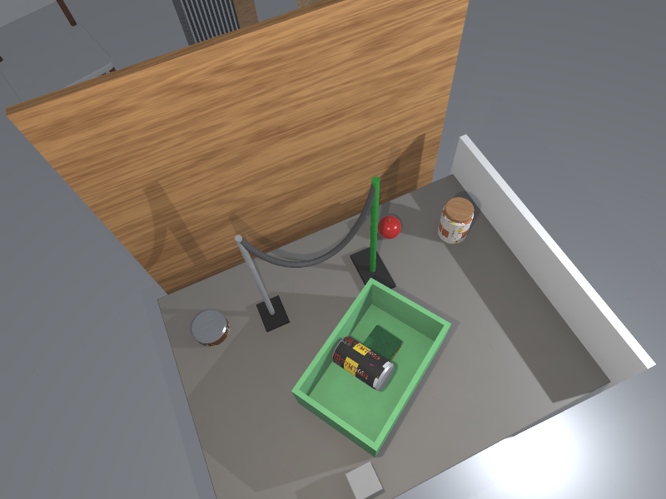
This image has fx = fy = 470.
**Question:** If I'm looking through this camera, how far away is the cube at [364, 481]? Tell me briefly.
**Answer:** Depth: 0.918 m.

**Question:** If I'm looking through this camera, how far away is the can at [362, 363]? Tell me briefly.
**Answer:** Depth: 0.978 m.

**Question:** If I'm looking through this camera, how far away is the jar at [455, 220]? Tell me briefly.
**Answer:** Depth: 1.130 m.

**Question:** If I'm looking through this camera, how far away is the spot at [163, 114]? Tell me briefly.
**Answer:** Depth: 0.894 m.

